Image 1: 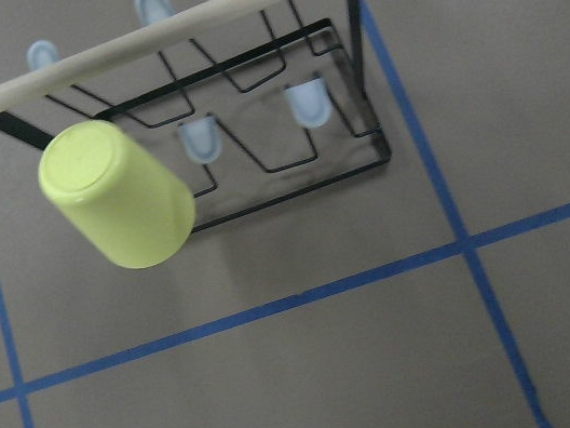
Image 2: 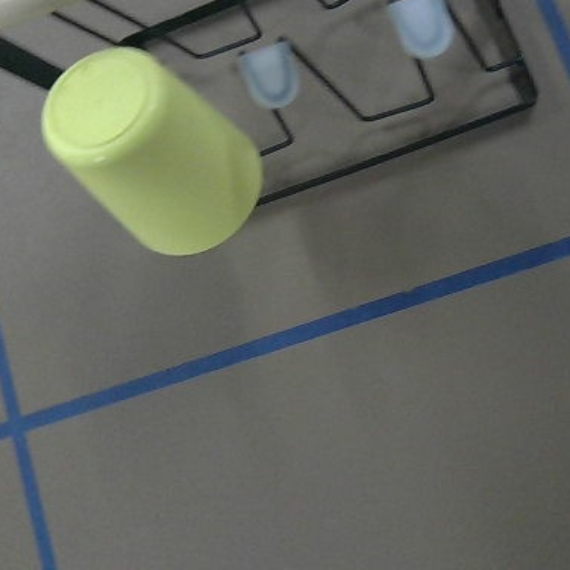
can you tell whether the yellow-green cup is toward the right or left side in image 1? left
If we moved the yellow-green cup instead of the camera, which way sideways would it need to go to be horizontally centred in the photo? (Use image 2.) right
